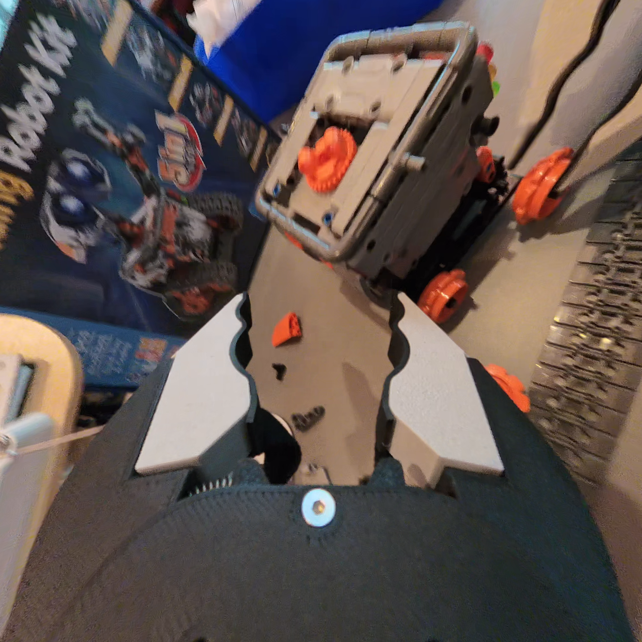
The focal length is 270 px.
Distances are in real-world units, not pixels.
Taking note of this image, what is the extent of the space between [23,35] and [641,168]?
0.385 metres

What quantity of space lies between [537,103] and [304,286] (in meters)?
0.206

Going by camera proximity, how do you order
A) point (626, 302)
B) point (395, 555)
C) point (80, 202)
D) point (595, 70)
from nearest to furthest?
point (395, 555) → point (626, 302) → point (595, 70) → point (80, 202)

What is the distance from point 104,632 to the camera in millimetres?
37

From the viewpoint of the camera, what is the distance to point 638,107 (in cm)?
10.5

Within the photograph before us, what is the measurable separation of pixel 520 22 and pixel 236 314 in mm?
304

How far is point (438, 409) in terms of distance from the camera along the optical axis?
0.072 metres

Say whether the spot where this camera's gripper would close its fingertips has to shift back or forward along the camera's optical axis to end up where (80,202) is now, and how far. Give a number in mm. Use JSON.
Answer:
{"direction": "forward", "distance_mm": 62}

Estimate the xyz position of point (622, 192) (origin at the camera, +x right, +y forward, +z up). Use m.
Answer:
(0.165, 0.148, 0.071)

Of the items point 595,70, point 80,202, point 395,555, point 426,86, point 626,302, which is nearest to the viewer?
point 395,555

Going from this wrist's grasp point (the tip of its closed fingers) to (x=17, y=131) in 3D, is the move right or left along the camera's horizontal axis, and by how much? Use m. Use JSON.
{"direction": "left", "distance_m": 0.209}

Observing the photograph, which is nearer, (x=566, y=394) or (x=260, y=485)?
(x=260, y=485)

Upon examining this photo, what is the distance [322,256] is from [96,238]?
0.218m

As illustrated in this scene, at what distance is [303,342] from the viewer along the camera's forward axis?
0.265 meters

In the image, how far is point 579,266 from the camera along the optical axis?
0.500 ft

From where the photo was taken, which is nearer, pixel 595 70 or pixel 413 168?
pixel 413 168

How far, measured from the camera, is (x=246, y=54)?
30.1 centimetres

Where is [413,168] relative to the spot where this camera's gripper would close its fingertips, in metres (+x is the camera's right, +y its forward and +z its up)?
(0.034, -0.051, 0.042)

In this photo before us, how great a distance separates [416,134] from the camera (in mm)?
102

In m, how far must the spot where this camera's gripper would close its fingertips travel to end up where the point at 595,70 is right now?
0.223

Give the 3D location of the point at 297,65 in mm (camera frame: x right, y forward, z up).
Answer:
(-27, 311, 295)

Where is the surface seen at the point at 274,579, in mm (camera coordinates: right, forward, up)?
(-7, 41, -39)

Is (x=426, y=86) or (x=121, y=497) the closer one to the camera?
(x=121, y=497)

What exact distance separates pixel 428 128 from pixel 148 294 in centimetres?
26.6

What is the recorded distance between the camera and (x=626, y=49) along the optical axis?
161mm

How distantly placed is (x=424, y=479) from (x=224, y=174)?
1.034ft

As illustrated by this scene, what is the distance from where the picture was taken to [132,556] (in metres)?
0.043
